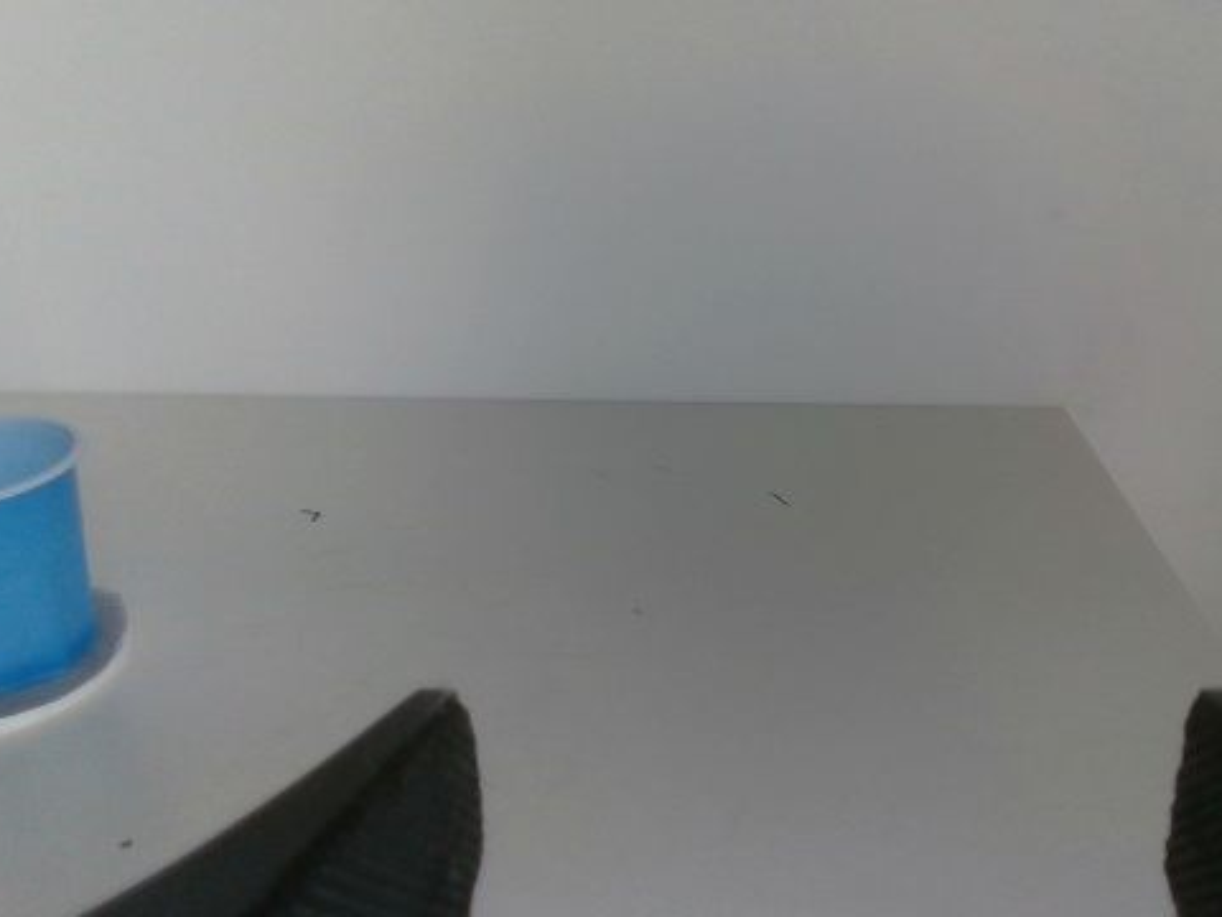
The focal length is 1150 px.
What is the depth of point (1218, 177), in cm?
62.2
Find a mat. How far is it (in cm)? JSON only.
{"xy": [75, 676], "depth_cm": 40.6}
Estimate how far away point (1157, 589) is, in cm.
49.6
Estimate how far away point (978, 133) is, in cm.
60.7
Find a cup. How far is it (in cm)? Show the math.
Location: (14, 551)
Opposite edges: (28, 419), (28, 686)
Apparent size = 686 - 419 = 267 px
Actual size ~ 9.3 cm
Depth = focal length * actual size / apparent size = 1150 * 9.3 / 267 = 40.1 cm
